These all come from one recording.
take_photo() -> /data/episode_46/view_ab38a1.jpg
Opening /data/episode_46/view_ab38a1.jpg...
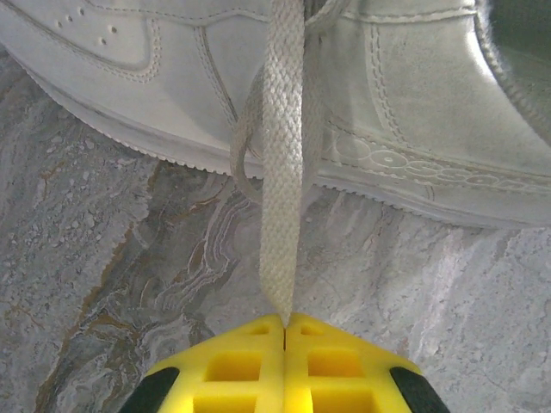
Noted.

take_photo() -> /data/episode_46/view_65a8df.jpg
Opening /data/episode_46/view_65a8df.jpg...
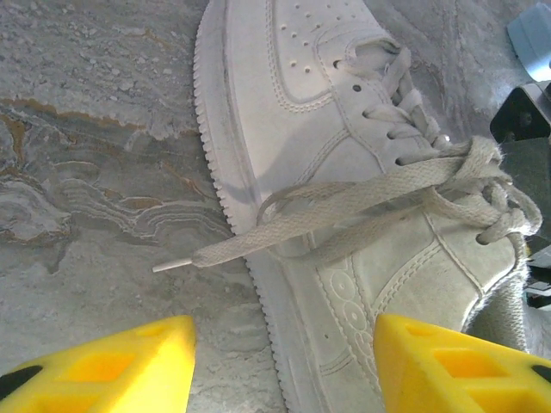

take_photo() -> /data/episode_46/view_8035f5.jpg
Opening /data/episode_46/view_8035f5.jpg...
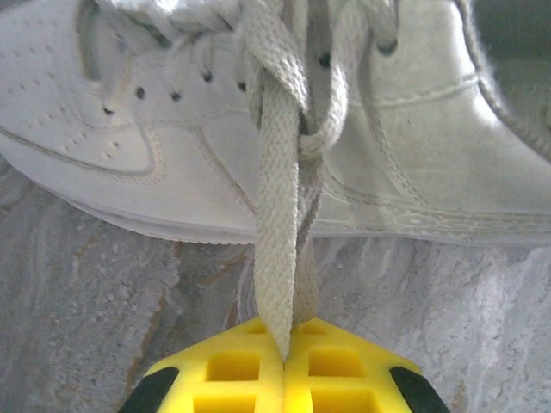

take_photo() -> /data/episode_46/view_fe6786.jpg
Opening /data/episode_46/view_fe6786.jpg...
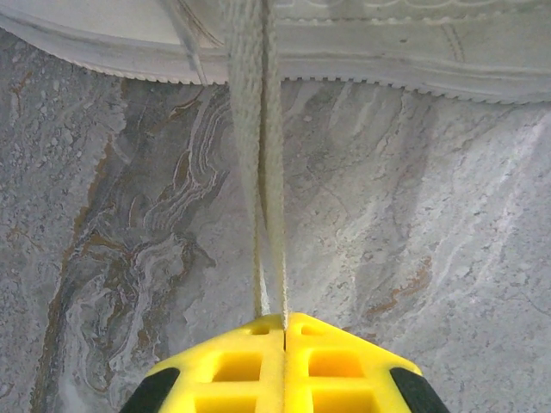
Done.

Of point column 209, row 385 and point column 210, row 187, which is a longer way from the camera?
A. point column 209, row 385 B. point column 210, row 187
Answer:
B.
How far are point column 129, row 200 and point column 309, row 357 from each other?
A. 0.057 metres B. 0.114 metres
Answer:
B.
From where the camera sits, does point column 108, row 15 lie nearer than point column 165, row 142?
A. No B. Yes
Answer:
B.
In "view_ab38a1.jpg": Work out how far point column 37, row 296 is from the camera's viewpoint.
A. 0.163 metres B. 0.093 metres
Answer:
A.
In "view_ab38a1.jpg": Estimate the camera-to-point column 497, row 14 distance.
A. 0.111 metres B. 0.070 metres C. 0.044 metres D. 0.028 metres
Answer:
B.
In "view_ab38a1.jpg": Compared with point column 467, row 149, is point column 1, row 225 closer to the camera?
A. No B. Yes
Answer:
A.
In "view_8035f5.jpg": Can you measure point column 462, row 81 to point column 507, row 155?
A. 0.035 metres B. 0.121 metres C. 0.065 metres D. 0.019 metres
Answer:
D.
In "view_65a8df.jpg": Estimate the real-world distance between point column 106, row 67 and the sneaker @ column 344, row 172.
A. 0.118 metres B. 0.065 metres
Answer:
A.
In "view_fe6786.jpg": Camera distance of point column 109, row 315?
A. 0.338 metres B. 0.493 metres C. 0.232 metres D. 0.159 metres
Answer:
D.
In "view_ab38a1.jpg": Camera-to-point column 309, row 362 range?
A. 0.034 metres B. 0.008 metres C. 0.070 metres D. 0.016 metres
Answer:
C.
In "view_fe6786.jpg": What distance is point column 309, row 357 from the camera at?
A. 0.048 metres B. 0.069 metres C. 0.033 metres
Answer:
B.
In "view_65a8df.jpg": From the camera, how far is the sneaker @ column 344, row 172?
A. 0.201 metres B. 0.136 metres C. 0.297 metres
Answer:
B.
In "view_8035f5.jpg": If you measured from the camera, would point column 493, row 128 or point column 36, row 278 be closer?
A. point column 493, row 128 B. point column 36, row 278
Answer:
A.
